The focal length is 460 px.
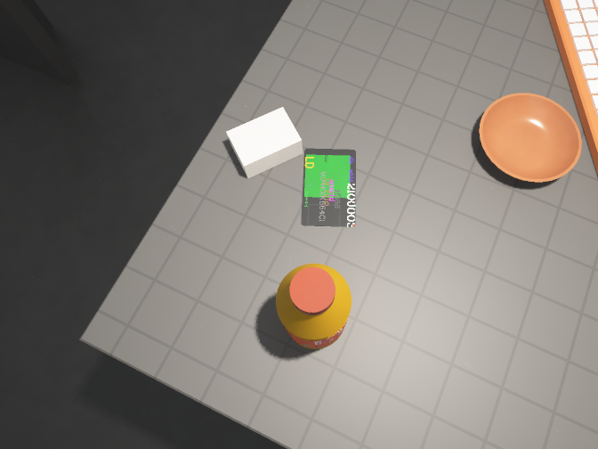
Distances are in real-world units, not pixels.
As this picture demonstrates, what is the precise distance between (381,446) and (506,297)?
0.582 feet

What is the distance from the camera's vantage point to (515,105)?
18.58 inches

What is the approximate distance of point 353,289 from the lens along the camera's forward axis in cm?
43.1

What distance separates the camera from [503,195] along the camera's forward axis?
45.4cm

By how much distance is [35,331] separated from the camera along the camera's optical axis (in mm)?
1263

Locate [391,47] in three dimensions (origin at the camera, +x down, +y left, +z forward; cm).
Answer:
(-20.3, -10.7, 52.1)

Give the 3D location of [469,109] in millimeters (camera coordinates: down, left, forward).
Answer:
(-126, -186, 490)

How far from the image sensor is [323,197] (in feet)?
1.518

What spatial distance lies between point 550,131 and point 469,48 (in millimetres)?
133

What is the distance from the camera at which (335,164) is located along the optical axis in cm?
47.4

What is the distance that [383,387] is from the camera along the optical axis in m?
0.401

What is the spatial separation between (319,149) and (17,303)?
116.8 centimetres

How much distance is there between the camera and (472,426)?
386 mm

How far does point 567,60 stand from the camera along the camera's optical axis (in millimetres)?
493

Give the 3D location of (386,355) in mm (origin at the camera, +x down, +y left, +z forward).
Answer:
(118, -80, 409)
